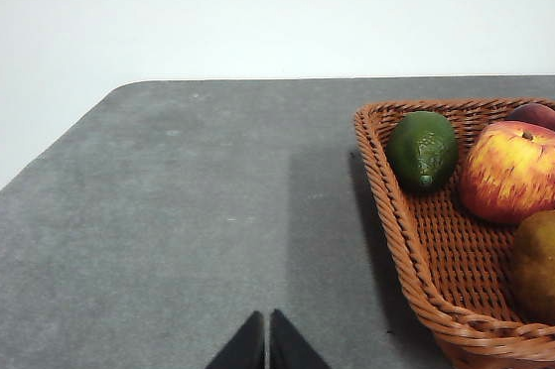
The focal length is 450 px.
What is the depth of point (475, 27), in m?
0.66
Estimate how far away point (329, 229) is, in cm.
36.0
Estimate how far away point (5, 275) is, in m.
0.32
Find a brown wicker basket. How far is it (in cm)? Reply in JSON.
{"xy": [451, 255], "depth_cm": 31.1}
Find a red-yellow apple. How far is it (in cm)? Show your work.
Location: (516, 170)
Edge pixels: (504, 222), (528, 124)
Size in the image = sqrt((528 - 504)^2 + (222 - 124)^2) = 101 px
Actual size ≈ 7.3 cm
Distance from the camera = focal length * actual size / size in the image = 450 * 7.3 / 101 = 32.5 cm
